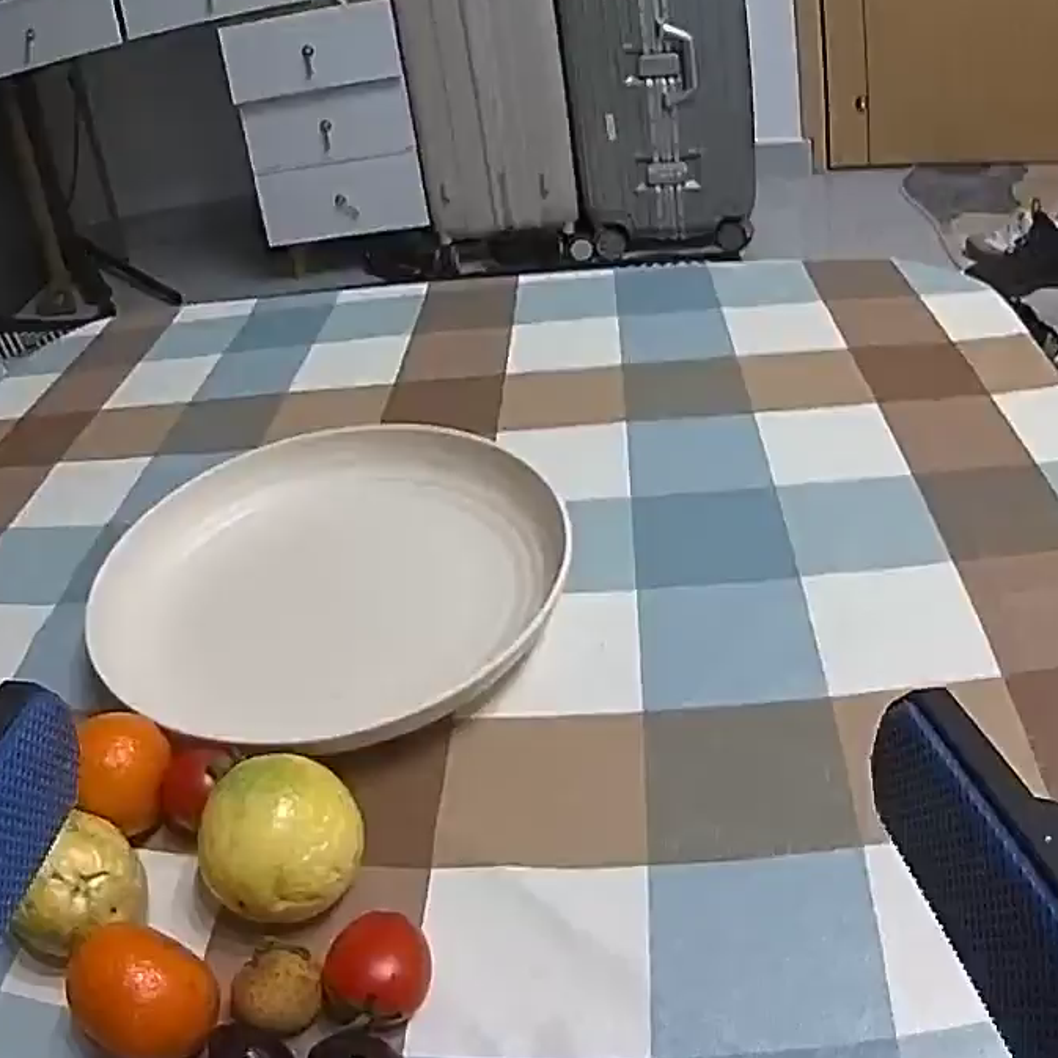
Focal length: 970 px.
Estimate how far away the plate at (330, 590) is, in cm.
38.4
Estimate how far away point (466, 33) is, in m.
1.690
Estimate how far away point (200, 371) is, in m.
0.615
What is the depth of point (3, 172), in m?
2.051
